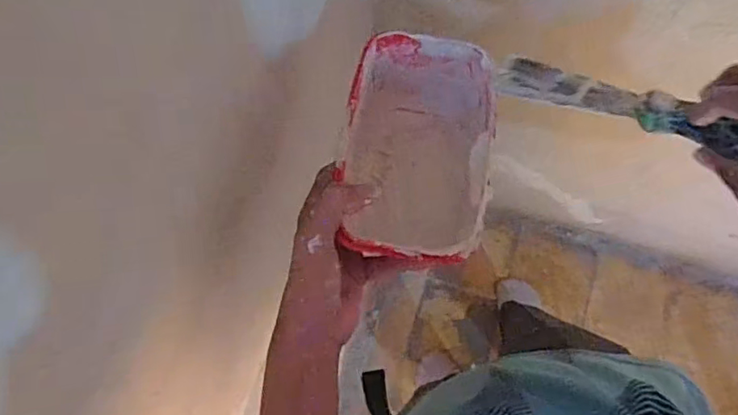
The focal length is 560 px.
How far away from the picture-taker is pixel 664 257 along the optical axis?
143.1 centimetres

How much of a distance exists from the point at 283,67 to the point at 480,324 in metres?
1.13

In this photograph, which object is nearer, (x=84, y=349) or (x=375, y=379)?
(x=84, y=349)

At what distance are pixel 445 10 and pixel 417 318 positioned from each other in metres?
1.02

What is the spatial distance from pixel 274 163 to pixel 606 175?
1.22 meters

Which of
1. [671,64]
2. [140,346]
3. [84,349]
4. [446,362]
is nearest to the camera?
[84,349]

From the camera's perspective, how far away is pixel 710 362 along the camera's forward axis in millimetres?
1392

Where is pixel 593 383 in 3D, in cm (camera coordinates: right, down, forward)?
(19.9, 15.4, 49.5)

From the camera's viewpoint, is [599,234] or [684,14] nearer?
[684,14]

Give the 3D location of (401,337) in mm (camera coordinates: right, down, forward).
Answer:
(87, 323, 1446)

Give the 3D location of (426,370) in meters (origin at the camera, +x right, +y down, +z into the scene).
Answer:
(0.147, 0.398, 1.419)

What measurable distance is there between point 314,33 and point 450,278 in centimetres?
107.4

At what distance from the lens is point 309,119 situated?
1.641ft

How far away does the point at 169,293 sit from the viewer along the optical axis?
37.5 centimetres

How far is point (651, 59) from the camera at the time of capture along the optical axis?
51.3 cm

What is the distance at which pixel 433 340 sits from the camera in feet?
4.71

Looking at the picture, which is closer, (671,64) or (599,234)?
(671,64)

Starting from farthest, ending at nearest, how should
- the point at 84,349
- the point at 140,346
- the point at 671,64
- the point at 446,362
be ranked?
the point at 446,362 > the point at 671,64 > the point at 140,346 > the point at 84,349

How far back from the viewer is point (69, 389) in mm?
300

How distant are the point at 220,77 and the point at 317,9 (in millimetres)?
133

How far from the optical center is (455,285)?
145.0 centimetres

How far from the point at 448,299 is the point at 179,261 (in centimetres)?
114.3

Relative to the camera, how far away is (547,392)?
0.47m
